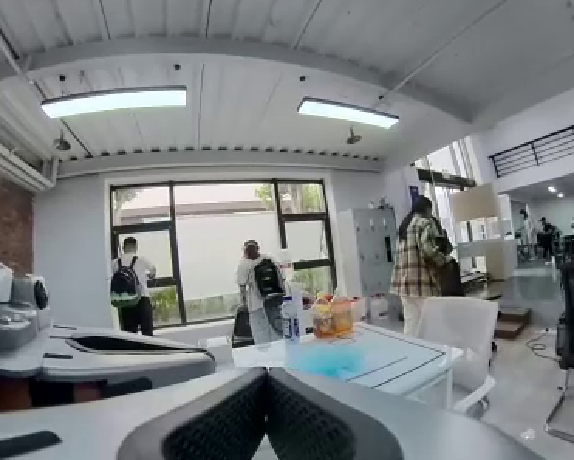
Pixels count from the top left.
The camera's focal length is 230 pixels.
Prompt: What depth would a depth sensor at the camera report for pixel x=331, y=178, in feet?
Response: ~14 ft

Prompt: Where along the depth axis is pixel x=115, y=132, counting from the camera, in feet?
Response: ~8 ft

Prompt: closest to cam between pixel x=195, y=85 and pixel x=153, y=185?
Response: Pixel x=195, y=85

